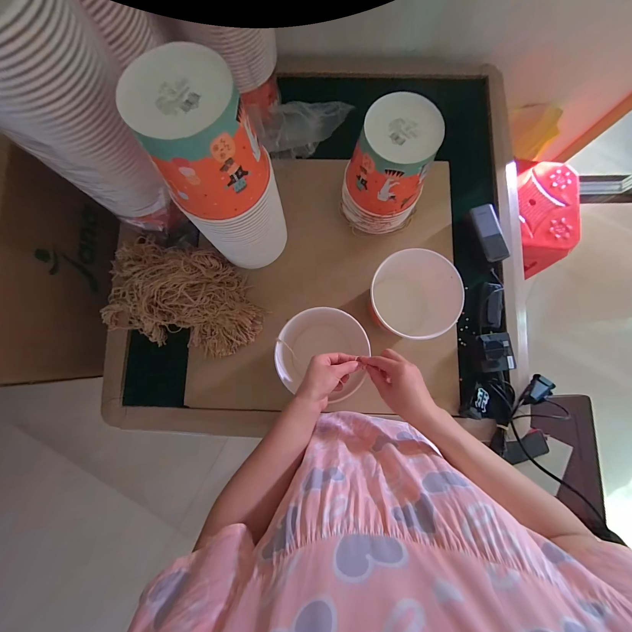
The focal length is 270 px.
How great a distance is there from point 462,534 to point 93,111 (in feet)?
1.921

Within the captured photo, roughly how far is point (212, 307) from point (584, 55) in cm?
143.8

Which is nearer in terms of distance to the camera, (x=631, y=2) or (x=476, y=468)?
(x=476, y=468)

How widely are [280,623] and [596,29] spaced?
1.590 metres

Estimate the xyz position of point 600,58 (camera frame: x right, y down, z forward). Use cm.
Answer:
(92.6, -83.9, 87.9)

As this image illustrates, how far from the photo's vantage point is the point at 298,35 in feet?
2.315

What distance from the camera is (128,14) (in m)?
0.375

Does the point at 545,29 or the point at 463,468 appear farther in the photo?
the point at 545,29

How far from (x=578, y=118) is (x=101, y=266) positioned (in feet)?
5.542

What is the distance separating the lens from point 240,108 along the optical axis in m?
0.312

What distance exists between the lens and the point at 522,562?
213 millimetres

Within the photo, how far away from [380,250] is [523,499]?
0.494 metres

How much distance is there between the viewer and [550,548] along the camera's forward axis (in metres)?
0.253

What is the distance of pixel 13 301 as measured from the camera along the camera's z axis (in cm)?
51.2

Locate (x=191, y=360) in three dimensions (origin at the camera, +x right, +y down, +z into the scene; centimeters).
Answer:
(-27.3, 9.9, 59.4)

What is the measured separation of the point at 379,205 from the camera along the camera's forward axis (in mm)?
527

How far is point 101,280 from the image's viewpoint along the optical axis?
725mm

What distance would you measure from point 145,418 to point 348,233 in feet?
2.016

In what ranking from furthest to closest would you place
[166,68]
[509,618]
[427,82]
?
[427,82], [166,68], [509,618]

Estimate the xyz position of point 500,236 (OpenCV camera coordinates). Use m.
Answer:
(0.405, -0.175, 0.592)

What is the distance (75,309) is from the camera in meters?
0.637

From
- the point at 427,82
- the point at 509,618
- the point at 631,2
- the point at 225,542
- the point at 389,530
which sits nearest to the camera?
the point at 509,618

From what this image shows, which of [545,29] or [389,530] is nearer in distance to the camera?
[389,530]
